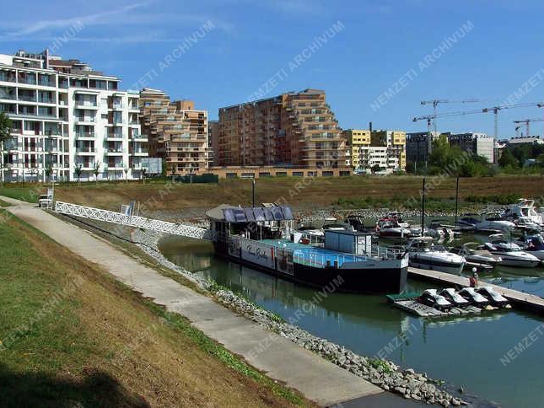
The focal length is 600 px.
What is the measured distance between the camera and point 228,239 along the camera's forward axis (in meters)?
48.8

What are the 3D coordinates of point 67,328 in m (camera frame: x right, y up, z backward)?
(-4.39, -2.68, -12.84)

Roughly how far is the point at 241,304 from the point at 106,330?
13.7 meters

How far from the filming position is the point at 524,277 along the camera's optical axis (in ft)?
132

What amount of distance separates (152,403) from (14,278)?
8.19m

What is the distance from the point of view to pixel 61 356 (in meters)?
11.2

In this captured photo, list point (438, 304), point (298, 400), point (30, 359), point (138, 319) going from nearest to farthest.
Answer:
1. point (30, 359)
2. point (298, 400)
3. point (138, 319)
4. point (438, 304)

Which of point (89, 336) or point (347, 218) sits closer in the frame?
point (89, 336)

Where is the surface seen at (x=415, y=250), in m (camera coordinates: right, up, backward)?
(11.04, -3.61, -45.94)

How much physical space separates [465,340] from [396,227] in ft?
129

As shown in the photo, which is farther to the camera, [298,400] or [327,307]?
[327,307]

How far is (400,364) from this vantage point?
71.2 ft

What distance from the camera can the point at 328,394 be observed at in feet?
49.8

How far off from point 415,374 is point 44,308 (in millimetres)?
11490

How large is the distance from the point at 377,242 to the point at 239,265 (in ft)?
57.1

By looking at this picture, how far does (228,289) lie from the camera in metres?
35.7

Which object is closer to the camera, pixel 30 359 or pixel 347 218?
pixel 30 359

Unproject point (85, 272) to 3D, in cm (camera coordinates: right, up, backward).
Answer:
(-738, -273, -2364)

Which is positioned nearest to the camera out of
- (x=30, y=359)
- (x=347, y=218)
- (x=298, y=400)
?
(x=30, y=359)

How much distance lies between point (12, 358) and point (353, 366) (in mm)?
11019

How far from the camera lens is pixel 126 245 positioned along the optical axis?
4515 centimetres

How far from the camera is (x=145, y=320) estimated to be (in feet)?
56.8

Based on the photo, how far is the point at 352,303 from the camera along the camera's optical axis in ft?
106
